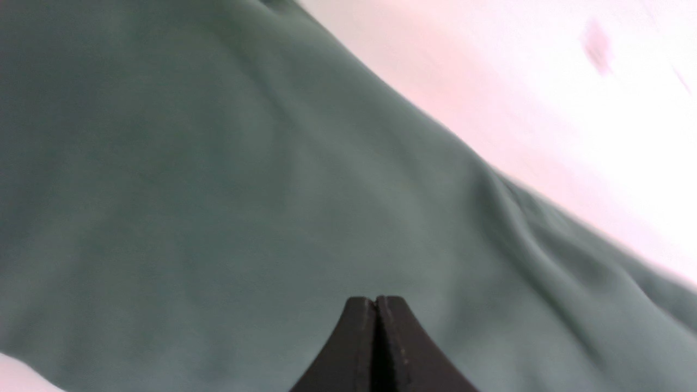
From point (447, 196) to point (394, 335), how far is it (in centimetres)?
12.2

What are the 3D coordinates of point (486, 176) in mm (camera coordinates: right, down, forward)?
(53, -12, 207)

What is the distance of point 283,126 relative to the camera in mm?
216

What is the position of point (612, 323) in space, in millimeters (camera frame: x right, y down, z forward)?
(101, 47, 197)

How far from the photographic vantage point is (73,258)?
220mm

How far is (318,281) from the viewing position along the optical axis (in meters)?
0.217

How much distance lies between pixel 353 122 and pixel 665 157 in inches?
4.99

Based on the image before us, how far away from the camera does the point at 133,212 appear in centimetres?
22.1

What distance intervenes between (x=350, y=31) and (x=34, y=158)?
0.486ft

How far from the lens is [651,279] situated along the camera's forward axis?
19.6 centimetres

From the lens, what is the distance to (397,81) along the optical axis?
21.3 cm

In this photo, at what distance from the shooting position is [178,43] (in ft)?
0.721

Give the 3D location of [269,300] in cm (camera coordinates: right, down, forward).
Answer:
(-4.0, 4.2, 21.9)

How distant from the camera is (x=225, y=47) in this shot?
0.219 metres

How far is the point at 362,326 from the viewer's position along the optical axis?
0.319ft

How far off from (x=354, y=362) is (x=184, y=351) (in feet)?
0.531

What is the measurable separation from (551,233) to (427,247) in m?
0.050
